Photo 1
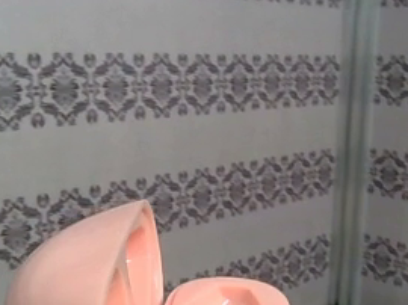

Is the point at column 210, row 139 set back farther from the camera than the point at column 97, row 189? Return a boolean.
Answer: true
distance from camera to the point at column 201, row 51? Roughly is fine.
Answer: about 70 cm
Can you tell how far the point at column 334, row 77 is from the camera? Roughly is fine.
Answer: about 87 cm
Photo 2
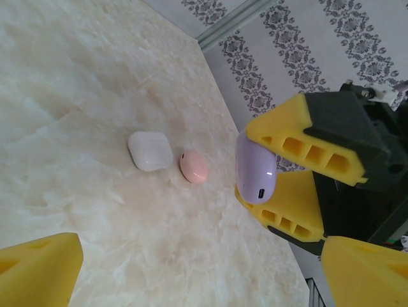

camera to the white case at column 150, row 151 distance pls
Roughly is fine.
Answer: about 27 cm
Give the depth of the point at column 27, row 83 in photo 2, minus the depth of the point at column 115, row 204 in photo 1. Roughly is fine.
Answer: -45 cm
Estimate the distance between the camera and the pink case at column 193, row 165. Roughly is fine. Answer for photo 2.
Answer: about 34 cm
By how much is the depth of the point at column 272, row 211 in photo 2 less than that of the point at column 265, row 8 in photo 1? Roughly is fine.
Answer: 59 cm
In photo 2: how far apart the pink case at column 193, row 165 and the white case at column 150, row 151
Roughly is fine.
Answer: about 8 cm
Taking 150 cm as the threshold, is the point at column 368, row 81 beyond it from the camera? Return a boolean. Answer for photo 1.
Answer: false
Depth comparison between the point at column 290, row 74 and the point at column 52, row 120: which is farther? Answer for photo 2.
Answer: the point at column 290, row 74
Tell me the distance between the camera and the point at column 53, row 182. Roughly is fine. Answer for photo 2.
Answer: about 18 cm
